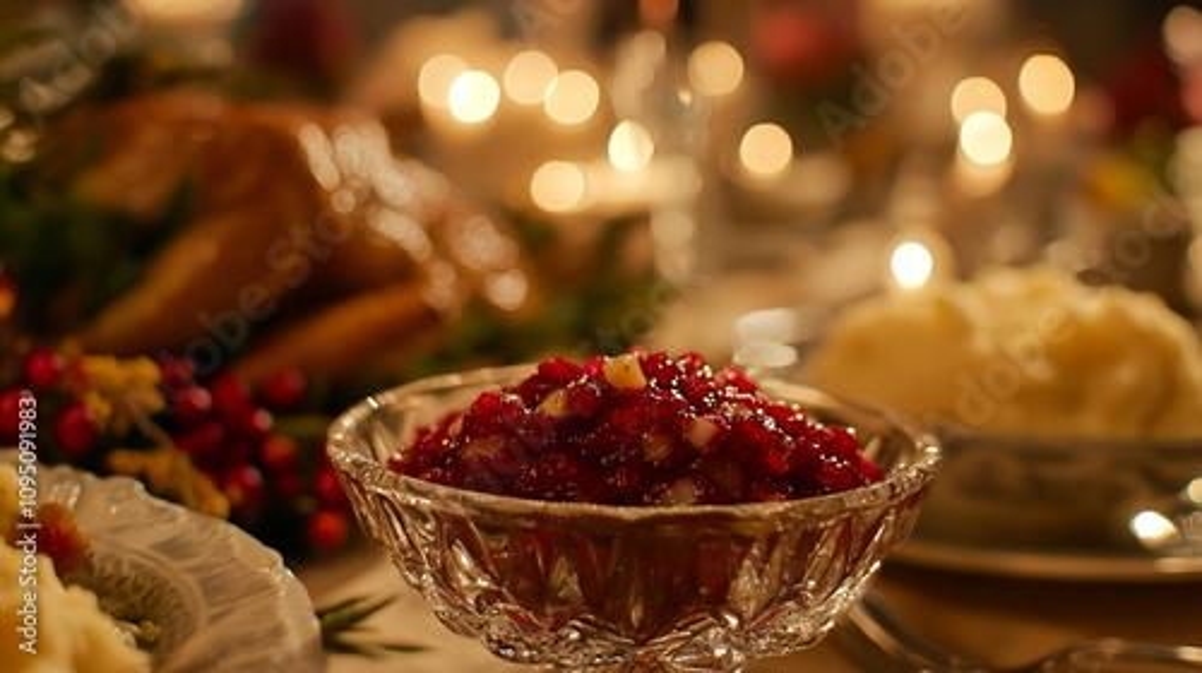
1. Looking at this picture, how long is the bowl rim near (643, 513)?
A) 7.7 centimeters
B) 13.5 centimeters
B)
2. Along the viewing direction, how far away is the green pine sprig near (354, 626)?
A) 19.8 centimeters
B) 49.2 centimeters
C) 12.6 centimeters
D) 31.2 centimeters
B)
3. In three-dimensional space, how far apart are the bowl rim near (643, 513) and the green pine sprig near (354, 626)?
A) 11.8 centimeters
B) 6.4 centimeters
A)
